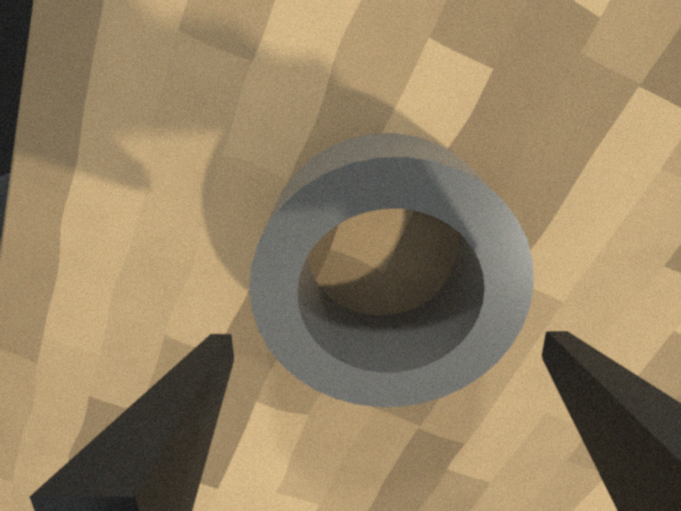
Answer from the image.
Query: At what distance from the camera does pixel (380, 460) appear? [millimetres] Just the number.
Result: 296
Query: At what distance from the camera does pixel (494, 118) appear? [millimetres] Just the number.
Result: 211
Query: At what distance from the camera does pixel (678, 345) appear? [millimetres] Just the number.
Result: 258
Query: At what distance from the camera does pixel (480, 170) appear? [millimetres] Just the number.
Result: 220
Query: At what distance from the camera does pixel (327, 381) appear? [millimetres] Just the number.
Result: 212
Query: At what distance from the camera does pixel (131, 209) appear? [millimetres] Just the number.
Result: 231
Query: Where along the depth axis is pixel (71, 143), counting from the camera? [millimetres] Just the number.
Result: 218
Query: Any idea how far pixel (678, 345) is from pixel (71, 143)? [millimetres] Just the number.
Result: 325
